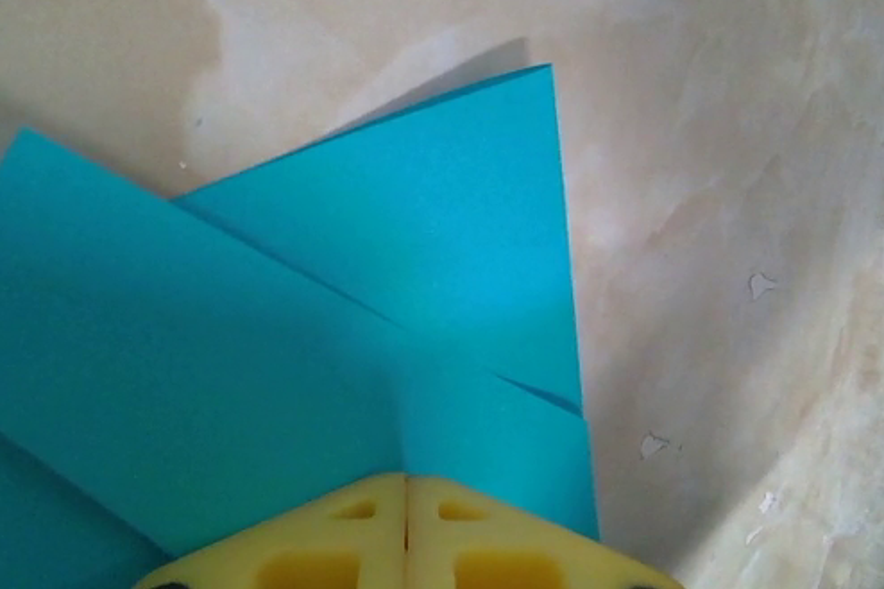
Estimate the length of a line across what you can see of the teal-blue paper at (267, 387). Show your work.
Real span ≈ 3.0 cm
Edges: (180, 553), (321, 285)
Span in pixels = √((321 − 180)² + (553 − 285)²) = 303 px
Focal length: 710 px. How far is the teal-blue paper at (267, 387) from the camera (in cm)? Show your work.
Distance from the camera = focal length × real span / span in pixels = 710 × 3.0 / 303 = 7.0 cm
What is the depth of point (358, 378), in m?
0.081
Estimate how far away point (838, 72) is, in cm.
17.8
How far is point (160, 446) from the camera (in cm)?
6.6
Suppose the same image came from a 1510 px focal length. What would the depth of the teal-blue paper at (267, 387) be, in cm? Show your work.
Distance from the camera = focal length × real span / span in pixels = 1510 × 3.0 / 303 = 15.0 cm
